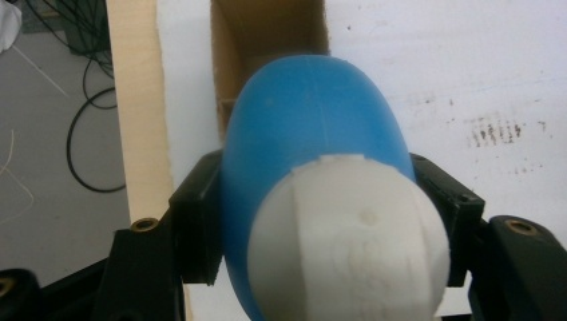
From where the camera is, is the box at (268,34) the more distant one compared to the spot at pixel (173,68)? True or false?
false
